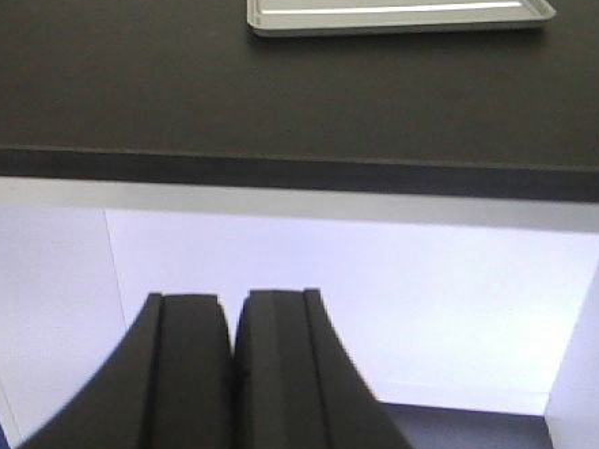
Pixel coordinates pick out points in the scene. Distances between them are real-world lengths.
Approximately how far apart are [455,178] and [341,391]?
1.079 ft

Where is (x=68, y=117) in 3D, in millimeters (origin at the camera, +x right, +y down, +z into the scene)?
(-153, -71, 428)

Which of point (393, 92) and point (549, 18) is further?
point (549, 18)

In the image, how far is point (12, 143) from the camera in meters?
0.406

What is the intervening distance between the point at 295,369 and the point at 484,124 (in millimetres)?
365

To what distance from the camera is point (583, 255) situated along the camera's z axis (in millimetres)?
943

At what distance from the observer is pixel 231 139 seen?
1.352 ft

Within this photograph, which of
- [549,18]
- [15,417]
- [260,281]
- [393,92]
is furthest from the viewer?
[260,281]

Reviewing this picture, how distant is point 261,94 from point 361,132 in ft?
0.258

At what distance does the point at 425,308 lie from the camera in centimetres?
103.8

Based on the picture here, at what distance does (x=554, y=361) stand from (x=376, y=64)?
766 mm

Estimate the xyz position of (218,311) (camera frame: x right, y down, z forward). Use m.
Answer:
(-0.014, 0.015, 0.114)

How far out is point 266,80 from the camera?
467mm

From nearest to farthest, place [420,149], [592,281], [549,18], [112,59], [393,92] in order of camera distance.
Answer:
[420,149], [393,92], [112,59], [549,18], [592,281]

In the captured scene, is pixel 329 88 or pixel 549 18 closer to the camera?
pixel 329 88

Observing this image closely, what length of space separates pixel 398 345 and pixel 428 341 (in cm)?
4.6

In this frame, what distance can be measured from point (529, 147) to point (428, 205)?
0.224ft

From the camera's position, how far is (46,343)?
2.399ft

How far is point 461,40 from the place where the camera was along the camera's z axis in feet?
1.710

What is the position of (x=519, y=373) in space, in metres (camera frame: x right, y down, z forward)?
(0.346, 0.234, 1.126)

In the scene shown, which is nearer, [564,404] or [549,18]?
[549,18]

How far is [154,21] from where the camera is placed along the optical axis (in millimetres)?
542

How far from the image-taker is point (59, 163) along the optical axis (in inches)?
16.04
